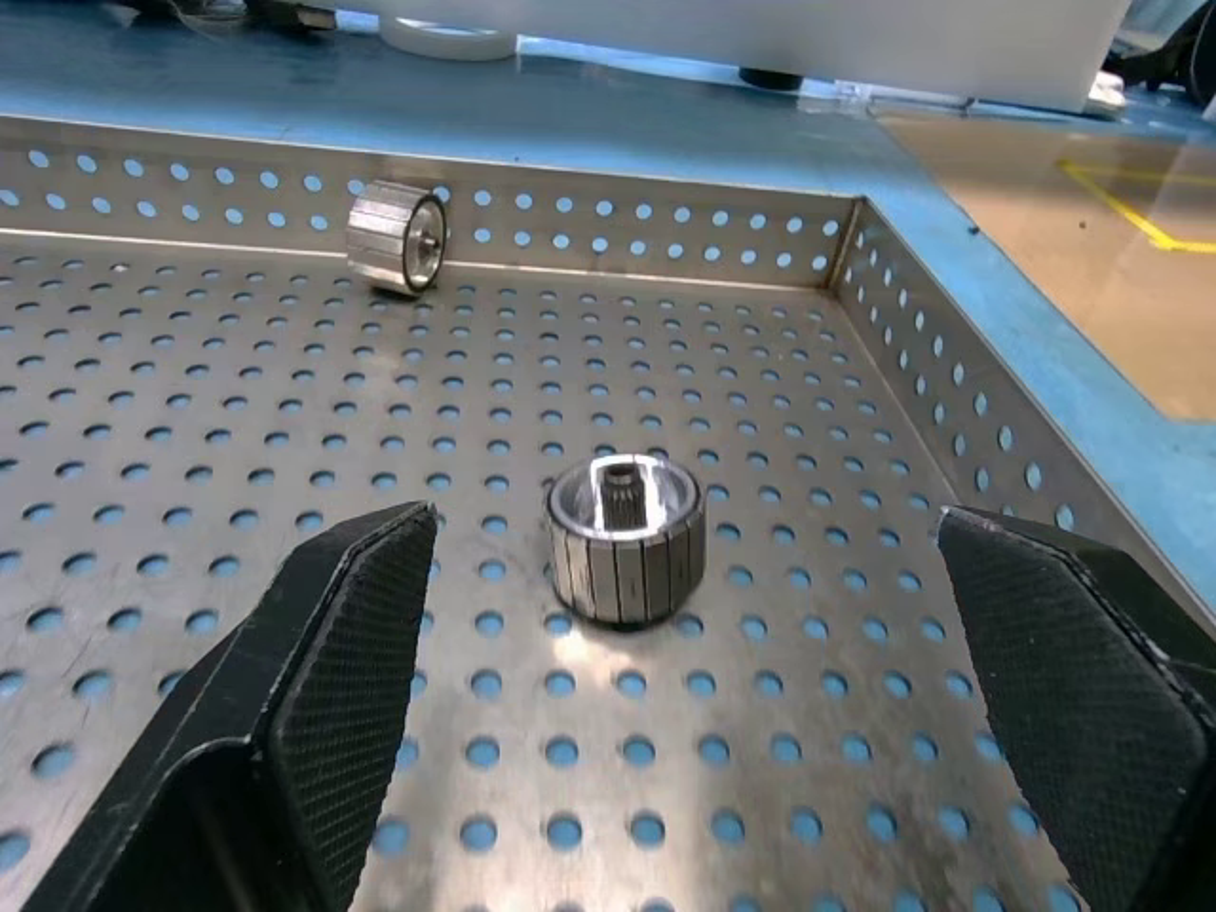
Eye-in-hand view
For a 6 centimetres opening, is the metal rollers narrow enough?
a. No b. Yes
Answer:
b. Yes
the depth at the metal rollers?
a. 15.1 centimetres b. 8.4 centimetres
Answer:
a. 15.1 centimetres
